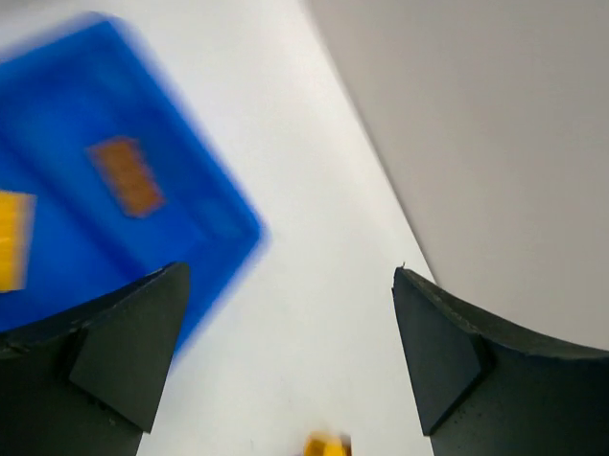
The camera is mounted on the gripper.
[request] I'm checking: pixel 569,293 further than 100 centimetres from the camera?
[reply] no
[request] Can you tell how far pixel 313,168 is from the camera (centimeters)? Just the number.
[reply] 51.7
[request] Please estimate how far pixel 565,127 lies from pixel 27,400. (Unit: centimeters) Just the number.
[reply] 58.3
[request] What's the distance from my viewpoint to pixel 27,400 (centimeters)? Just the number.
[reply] 6.5
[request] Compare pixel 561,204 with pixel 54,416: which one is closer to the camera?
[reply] pixel 54,416
